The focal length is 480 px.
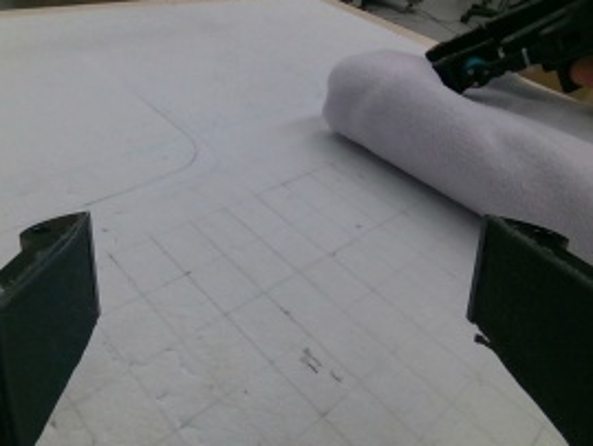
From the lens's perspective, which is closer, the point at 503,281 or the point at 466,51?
the point at 503,281

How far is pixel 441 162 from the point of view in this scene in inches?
9.73

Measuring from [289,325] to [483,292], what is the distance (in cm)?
8.9

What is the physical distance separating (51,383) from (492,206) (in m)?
0.213

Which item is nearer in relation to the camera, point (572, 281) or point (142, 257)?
point (572, 281)

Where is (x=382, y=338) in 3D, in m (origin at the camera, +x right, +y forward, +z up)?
(0.031, 0.181, -0.042)

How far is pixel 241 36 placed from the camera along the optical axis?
403mm

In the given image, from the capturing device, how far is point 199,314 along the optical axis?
6.62 inches

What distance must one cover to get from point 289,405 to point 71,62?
262 millimetres

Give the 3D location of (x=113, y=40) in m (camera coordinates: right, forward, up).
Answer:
(-0.136, 0.338, 0.135)

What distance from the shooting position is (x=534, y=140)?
0.751 ft

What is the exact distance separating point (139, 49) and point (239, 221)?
19.8 centimetres

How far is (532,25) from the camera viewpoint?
0.282 metres

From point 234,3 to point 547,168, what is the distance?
1.203ft

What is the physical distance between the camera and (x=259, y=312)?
176mm

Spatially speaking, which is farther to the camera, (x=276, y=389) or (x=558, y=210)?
(x=558, y=210)

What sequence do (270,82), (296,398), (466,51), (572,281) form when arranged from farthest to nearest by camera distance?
(270,82) > (466,51) > (296,398) > (572,281)

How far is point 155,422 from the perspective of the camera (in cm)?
13.4

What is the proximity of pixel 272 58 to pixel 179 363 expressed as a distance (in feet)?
0.945

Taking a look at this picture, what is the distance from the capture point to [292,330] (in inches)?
6.85

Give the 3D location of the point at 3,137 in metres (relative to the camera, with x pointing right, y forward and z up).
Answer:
(-0.144, 0.218, 0.042)

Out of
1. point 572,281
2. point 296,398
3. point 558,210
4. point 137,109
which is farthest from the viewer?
point 137,109

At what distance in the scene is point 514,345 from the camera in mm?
90
